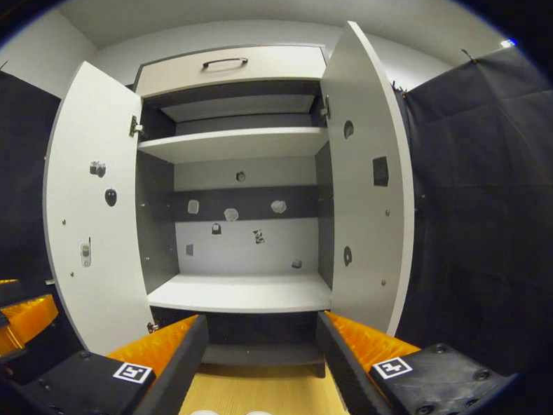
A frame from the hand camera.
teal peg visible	no
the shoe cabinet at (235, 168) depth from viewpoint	76.4 centimeters
